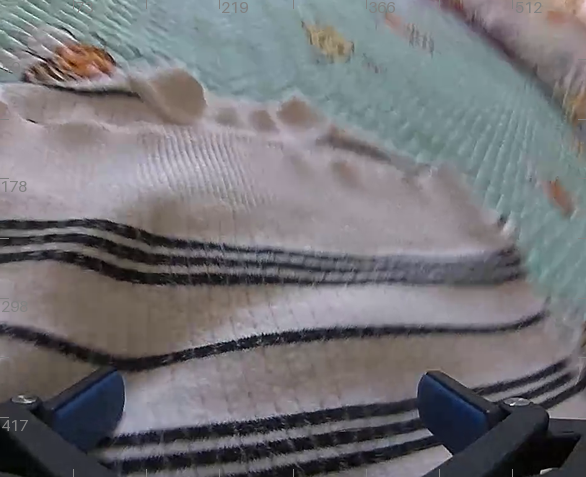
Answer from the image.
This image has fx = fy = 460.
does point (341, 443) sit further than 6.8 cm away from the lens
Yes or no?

Yes.

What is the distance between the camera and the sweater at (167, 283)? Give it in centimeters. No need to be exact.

~17 cm.

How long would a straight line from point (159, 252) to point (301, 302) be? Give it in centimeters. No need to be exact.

~6 cm.

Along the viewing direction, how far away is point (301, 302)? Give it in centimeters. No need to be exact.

~20 cm.

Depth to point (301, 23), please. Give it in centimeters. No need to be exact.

~55 cm.

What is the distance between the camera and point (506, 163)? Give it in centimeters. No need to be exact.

~52 cm.

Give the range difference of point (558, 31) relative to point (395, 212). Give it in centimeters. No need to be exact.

~73 cm.

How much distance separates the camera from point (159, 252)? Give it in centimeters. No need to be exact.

~18 cm.

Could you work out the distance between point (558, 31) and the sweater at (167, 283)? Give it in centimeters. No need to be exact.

~129 cm.

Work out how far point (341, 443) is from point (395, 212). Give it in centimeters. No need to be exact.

~17 cm.

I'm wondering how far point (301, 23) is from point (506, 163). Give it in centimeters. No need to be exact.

~31 cm.

